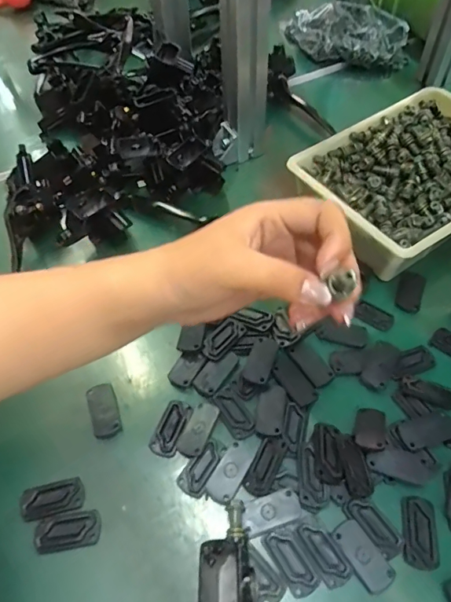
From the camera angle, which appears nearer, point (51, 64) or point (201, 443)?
point (201, 443)

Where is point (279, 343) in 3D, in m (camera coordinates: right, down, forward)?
(0.051, 0.041, 0.431)

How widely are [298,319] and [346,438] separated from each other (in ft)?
0.501

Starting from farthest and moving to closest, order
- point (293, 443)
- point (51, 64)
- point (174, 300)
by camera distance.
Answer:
1. point (51, 64)
2. point (293, 443)
3. point (174, 300)

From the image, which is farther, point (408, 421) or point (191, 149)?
point (191, 149)

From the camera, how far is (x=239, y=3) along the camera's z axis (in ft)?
1.499

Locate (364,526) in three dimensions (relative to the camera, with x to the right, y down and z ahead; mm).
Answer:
(106, 172, 347)

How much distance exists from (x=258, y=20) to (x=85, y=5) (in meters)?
0.542

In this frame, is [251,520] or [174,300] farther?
[251,520]

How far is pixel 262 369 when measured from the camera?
0.411 metres

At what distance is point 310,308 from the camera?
0.889 feet

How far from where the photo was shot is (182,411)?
403mm

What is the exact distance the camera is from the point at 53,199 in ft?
1.694

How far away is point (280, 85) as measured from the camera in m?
0.650

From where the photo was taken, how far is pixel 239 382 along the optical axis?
0.418 m

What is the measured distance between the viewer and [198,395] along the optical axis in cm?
41.0

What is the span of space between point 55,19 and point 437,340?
777 millimetres

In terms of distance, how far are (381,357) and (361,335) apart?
0.112 feet

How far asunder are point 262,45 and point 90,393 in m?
0.420

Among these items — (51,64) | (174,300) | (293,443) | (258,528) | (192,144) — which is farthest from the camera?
(51,64)

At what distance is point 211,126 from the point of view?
59.4 centimetres

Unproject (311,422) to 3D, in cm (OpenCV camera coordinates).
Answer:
(7.4, 10.5, 39.3)

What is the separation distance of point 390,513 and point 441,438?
0.250 feet
